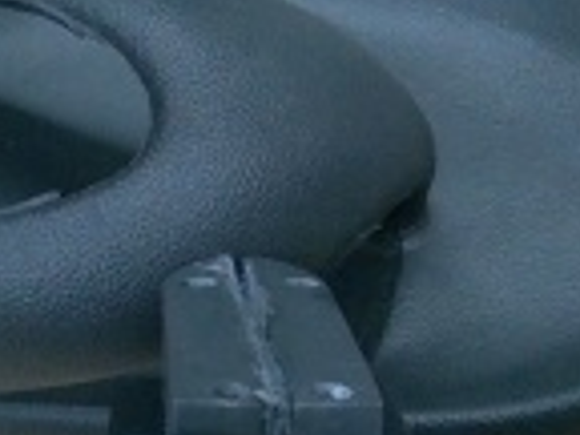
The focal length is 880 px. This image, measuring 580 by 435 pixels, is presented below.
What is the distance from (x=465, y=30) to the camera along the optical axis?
0.559 ft

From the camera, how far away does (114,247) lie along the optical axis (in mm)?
104

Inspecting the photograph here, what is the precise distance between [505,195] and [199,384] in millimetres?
80

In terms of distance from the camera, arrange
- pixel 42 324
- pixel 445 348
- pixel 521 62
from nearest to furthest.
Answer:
pixel 42 324 < pixel 445 348 < pixel 521 62

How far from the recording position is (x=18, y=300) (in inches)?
4.01

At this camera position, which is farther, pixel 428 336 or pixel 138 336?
pixel 428 336

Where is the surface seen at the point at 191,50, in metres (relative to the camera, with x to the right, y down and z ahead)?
(-0.014, -0.022, 0.118)

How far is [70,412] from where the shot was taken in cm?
12.0

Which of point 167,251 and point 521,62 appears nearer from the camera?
point 167,251

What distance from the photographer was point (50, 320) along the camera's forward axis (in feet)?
0.334

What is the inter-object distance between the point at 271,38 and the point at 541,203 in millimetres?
49

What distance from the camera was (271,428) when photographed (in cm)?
7.6

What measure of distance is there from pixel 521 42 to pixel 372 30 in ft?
0.090

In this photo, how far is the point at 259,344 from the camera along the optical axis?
8.7 centimetres

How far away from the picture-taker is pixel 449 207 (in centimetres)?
14.5

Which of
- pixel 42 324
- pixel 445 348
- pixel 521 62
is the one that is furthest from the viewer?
pixel 521 62

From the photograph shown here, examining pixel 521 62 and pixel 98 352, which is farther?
pixel 521 62

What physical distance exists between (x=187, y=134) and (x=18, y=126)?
2.29 inches

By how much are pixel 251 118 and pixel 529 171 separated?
53 millimetres

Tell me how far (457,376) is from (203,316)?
0.141 ft

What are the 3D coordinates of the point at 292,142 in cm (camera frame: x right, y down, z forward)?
(0.0, -1.0, 11.7)

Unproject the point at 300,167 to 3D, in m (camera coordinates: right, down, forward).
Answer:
(0.001, -0.006, 0.116)

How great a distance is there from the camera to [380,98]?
135 millimetres
